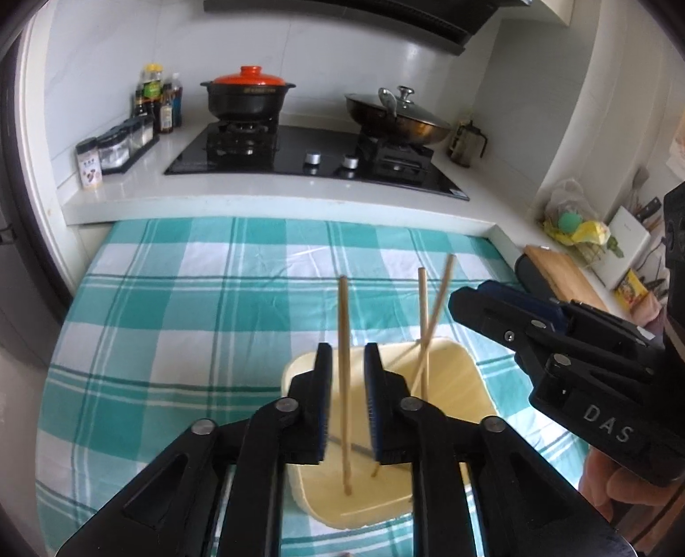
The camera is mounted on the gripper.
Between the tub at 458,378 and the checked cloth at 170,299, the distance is 37.2 cm.
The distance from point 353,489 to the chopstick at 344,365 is 18.4 cm.
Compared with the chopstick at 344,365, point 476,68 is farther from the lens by 64.0 cm.
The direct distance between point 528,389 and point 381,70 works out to 104.5 cm.
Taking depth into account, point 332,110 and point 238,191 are 63.4 cm apart.
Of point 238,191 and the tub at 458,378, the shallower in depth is the tub at 458,378.
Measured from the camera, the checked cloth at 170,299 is 33.4 cm away.
